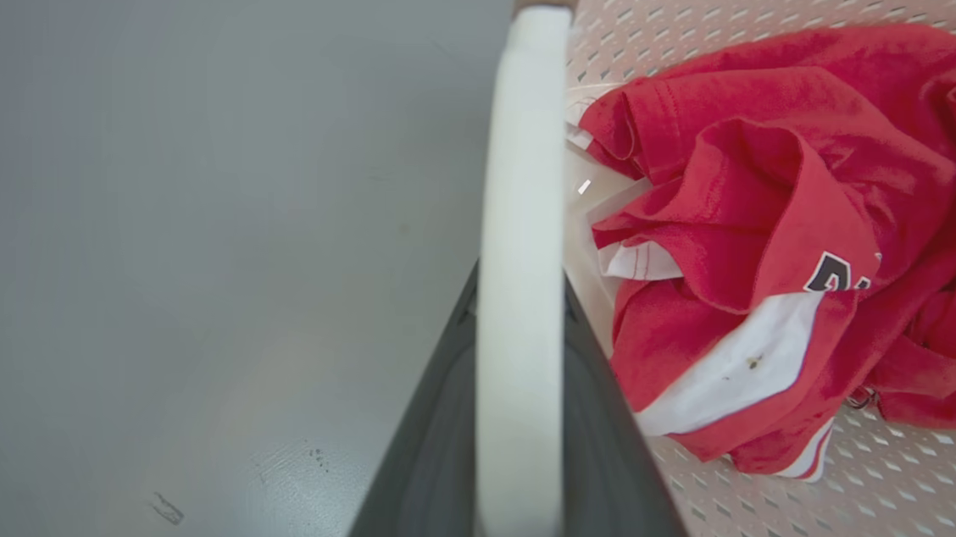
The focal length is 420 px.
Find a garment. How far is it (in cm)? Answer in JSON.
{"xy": [826, 247], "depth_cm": 13.7}
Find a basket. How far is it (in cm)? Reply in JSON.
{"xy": [924, 493], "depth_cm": 16.8}
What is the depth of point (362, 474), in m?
0.28
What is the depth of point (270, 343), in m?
0.27
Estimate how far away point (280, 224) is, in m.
0.28
